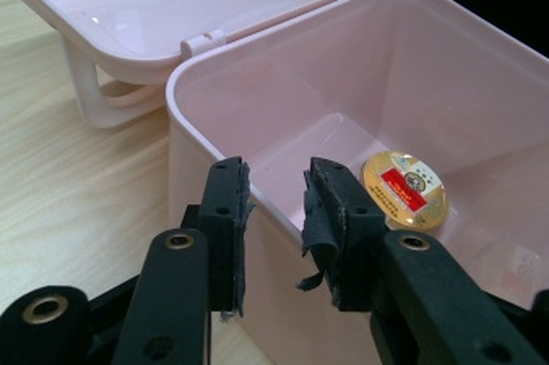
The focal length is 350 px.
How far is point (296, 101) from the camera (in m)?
0.26
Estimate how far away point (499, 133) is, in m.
0.25
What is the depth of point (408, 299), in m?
0.06
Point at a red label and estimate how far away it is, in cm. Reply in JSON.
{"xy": [410, 197], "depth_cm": 26.3}
